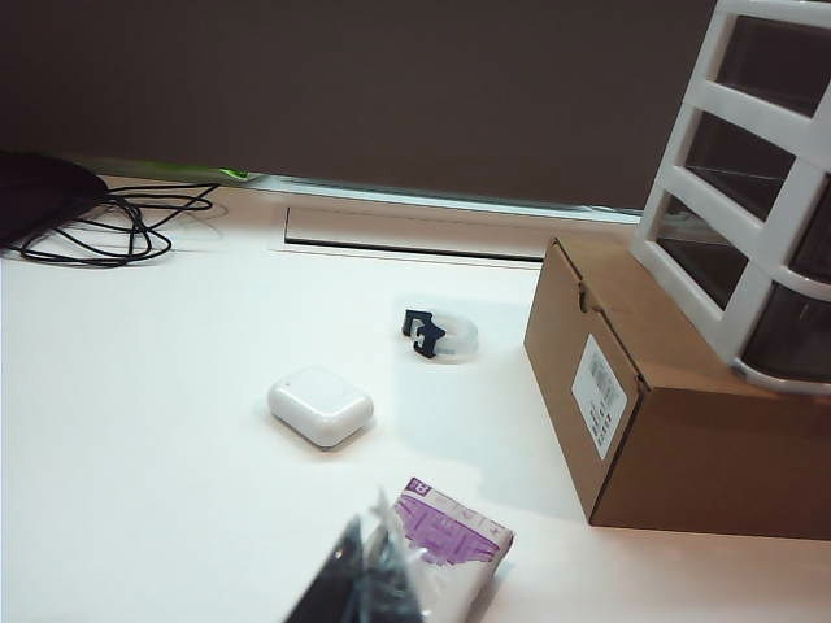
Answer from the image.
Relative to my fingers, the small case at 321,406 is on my left.
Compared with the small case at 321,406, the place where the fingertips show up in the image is lower.
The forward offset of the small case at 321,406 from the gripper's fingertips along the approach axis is 0.19m.
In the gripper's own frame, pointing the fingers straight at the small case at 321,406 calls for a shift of 0.05m left and 0.12m down.
